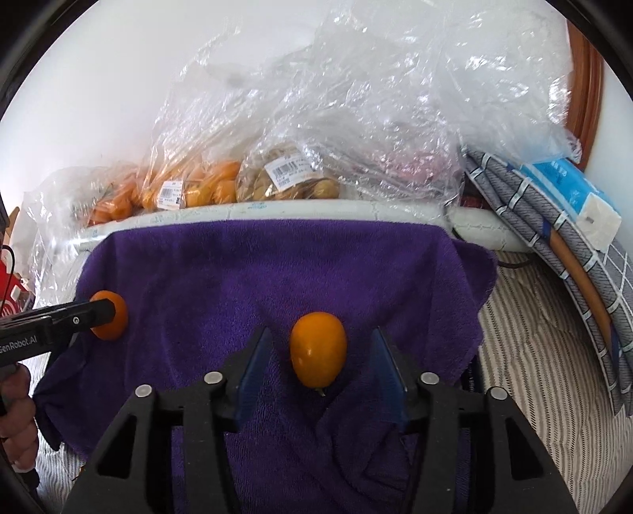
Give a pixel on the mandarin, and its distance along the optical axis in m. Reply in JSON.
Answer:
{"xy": [120, 318], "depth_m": 0.147}

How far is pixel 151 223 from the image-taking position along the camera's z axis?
197 millimetres

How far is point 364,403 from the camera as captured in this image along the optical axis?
0.116 meters

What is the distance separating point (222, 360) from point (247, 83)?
290 millimetres

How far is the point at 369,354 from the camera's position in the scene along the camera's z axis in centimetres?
13.6

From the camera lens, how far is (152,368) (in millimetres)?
135

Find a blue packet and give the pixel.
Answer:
(566, 186)

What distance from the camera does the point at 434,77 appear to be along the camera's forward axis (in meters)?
0.121

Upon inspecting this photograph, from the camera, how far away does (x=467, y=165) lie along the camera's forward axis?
0.184 m

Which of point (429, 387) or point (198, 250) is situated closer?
point (429, 387)

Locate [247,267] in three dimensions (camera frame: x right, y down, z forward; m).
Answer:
(-0.057, -0.001, 0.183)

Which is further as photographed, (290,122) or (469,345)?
(290,122)

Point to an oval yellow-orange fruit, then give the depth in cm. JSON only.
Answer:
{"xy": [319, 354], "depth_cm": 11.7}

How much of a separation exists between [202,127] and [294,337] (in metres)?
0.284

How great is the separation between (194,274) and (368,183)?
16.5 centimetres

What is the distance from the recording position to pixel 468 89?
0.107 meters

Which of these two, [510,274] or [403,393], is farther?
[510,274]

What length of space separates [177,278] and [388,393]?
0.186 metres

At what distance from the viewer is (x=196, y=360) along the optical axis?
0.456 feet

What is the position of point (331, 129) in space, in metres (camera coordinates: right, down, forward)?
(0.010, -0.133, 0.205)
